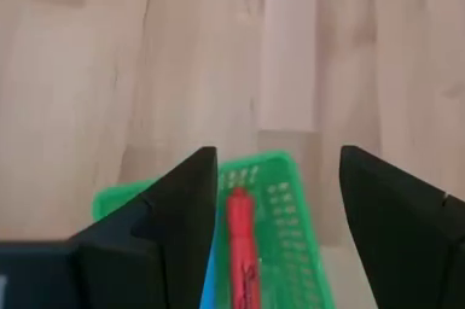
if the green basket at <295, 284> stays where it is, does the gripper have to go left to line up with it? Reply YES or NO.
NO
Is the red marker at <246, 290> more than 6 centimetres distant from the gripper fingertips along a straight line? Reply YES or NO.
YES
